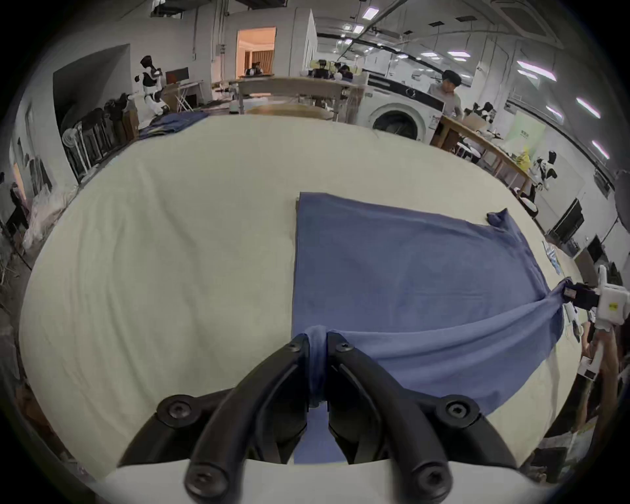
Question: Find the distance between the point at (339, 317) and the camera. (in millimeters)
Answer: 159 mm or so.

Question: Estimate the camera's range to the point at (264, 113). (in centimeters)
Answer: Maybe 115.9 cm.

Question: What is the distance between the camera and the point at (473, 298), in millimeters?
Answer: The depth is 183 mm.

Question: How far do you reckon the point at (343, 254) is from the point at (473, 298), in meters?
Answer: Around 0.189 m, point to point.

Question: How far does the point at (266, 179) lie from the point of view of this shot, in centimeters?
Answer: Approximately 29.6 cm.

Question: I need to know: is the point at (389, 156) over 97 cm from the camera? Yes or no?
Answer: no

